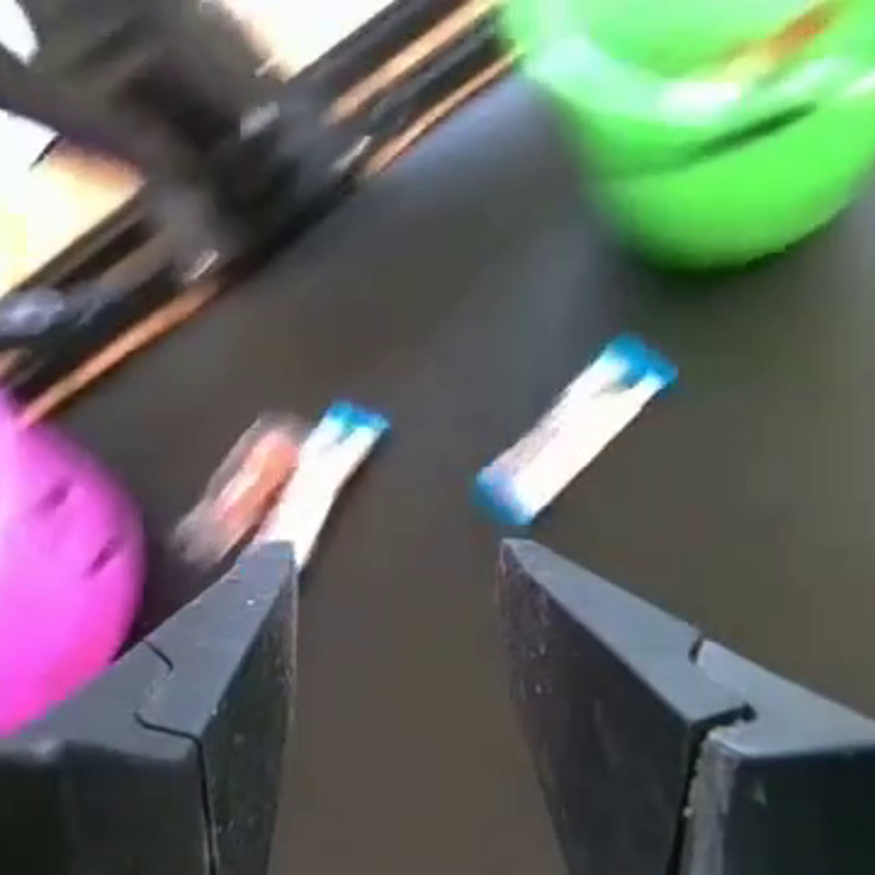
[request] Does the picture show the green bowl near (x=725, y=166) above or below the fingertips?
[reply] above
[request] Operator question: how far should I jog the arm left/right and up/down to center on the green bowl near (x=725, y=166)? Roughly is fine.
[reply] 0.13m to the right, 0.05m up
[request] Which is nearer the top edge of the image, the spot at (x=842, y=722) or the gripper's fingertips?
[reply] the gripper's fingertips
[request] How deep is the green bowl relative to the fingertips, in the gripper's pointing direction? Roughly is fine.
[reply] approx. 0.20m
